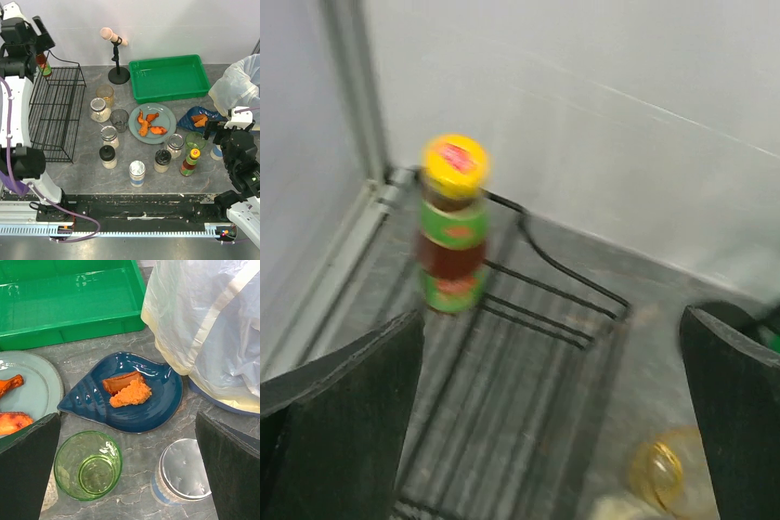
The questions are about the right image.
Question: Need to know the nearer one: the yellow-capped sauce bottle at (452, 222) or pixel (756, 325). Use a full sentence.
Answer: Comparing the yellow-capped sauce bottle at (452, 222) and pixel (756, 325), the smaller distance from the camera belongs to the yellow-capped sauce bottle at (452, 222).

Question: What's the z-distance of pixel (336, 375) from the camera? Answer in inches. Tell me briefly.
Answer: The z-distance from the camera to pixel (336, 375) is 4 in.

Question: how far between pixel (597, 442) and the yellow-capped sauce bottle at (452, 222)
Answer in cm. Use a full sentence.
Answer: The distance of pixel (597, 442) from the yellow-capped sauce bottle at (452, 222) is about 35 cm.

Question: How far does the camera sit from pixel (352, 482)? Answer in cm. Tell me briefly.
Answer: Pixel (352, 482) lies at roughly 10 cm from the camera.

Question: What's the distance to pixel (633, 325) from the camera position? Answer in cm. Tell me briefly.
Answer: The distance from the camera to pixel (633, 325) is 57 cm.

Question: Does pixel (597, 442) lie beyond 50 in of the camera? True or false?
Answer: false

